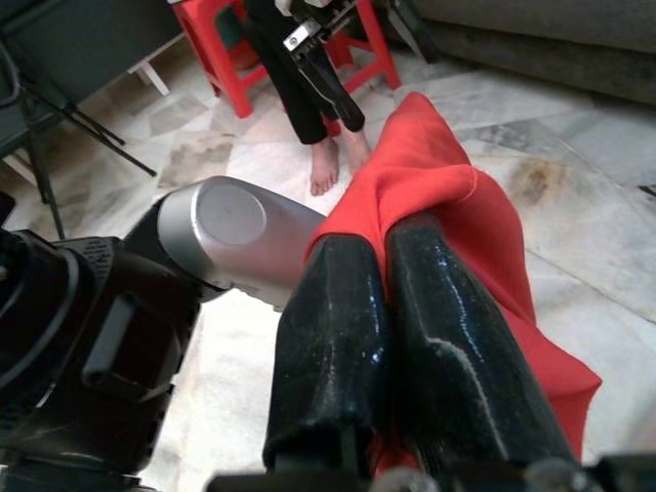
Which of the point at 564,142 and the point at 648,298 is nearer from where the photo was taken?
the point at 648,298

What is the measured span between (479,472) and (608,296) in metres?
0.915

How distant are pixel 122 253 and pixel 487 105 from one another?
1179mm

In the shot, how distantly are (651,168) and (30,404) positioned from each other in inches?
44.68

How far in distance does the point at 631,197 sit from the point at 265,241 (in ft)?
3.011

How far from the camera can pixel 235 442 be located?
2.992 ft

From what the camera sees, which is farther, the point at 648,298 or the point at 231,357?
the point at 231,357

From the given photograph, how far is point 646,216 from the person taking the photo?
2.812 feet

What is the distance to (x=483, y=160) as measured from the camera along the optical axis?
1.077 m

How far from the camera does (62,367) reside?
19.8cm

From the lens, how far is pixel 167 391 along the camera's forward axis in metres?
0.264

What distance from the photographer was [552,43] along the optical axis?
3.183 feet

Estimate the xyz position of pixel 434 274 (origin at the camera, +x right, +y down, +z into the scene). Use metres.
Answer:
(0.016, 0.005, 0.063)

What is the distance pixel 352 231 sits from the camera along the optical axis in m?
0.078

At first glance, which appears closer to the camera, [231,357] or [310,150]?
[231,357]

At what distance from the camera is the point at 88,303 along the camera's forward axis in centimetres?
21.5

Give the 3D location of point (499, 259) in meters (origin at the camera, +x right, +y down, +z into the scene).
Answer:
(0.051, 0.005, 0.123)

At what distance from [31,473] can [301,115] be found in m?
1.147

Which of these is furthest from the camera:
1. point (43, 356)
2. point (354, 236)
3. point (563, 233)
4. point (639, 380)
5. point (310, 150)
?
point (310, 150)

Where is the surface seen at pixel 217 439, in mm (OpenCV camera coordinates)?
(-247, 443, 929)

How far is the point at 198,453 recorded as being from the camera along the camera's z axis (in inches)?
36.40

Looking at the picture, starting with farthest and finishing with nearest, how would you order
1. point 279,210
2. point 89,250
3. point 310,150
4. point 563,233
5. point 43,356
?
point 310,150 → point 563,233 → point 279,210 → point 89,250 → point 43,356

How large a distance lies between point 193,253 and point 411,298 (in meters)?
0.249
